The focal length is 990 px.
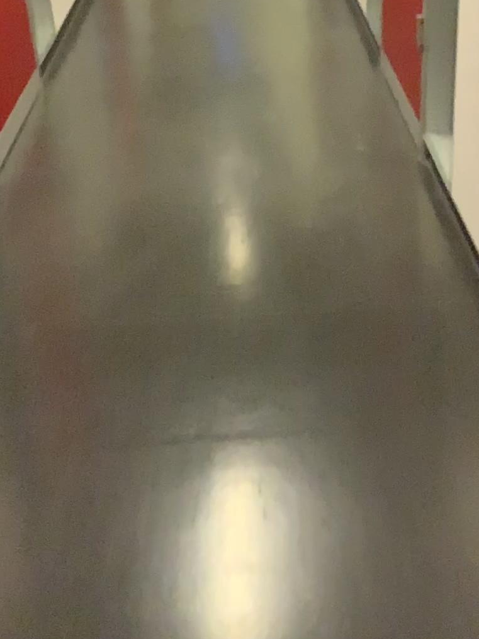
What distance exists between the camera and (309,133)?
368 centimetres

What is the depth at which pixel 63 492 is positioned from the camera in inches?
82.1

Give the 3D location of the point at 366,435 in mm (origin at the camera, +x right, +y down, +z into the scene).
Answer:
(273, 249, 2177)

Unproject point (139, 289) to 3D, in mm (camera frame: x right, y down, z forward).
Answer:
(-277, -83, 2765)

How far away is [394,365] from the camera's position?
239 cm

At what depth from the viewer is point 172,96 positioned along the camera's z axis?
4.12 metres

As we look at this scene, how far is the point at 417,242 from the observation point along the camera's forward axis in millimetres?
2891

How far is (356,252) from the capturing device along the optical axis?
113 inches

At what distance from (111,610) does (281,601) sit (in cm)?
30

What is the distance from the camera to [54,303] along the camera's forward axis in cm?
273

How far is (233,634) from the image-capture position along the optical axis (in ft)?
5.78

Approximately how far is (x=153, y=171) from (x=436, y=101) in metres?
1.01

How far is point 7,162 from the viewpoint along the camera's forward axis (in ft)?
11.7

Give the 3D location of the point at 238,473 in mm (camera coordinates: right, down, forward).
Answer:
(-1, 314, 2092)
